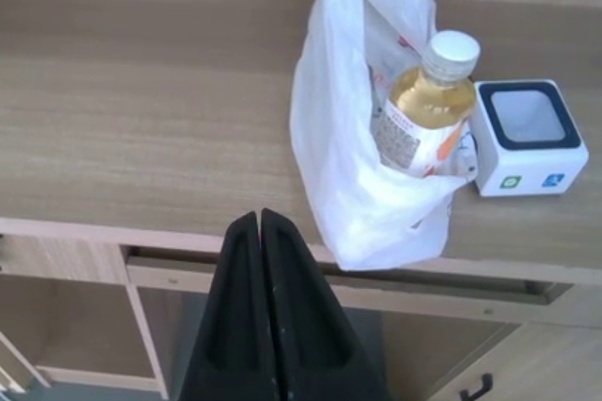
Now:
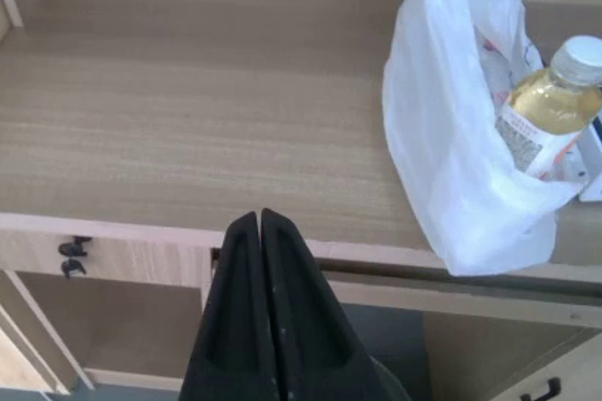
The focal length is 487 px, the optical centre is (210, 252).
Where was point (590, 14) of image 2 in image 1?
[517, 12]
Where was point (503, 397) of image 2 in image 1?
[443, 393]
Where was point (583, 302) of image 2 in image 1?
[494, 297]
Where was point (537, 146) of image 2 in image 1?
[416, 141]
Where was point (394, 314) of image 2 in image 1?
[352, 312]
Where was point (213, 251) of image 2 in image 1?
[125, 248]
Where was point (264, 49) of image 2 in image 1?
[189, 47]
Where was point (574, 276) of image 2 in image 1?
[471, 270]
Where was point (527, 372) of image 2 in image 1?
[461, 368]
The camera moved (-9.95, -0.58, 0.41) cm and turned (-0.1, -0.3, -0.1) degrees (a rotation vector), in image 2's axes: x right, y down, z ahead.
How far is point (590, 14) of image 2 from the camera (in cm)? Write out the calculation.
In image 1: (517, 12)
Lens distortion: small
Without the rotation = (517, 12) rotated by (0.1, 0.3, 0.1) degrees = (521, 11)
Disparity in x = 521 - 590 = -69 px
Pixels from centre = 521 - 210 = 311 px
Depth = (focal length * move right - pixels from centre * move ahead) / disparity = (487 * (-9.95) - 311 * 0.41) / (-69) = (-4845.65 - 127.51) / (-69) = -4973.16 / (-69) = 72.1 cm
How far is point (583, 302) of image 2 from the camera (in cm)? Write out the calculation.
In image 1: (494, 297)
Lens distortion: small
Without the rotation = (494, 297) rotated by (0.1, 0.3, 0.1) degrees = (497, 297)
Disparity in x = 497 - 583 = -86 px
Pixels from centre = 497 - 210 = 287 px
Depth = (focal length * move right - pixels from centre * move ahead) / disparity = (487 * (-9.95) - 287 * 0.41) / (-86) = (-4845.65 - 117.67) / (-86) = -4963.32 / (-86) = 57.7 cm
